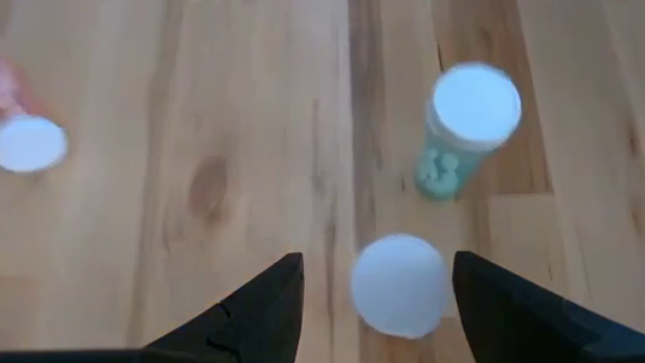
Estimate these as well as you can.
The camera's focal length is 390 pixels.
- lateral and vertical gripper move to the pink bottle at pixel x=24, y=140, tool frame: left by 15.2 cm, then up by 2.1 cm
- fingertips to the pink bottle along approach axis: 7.1 cm
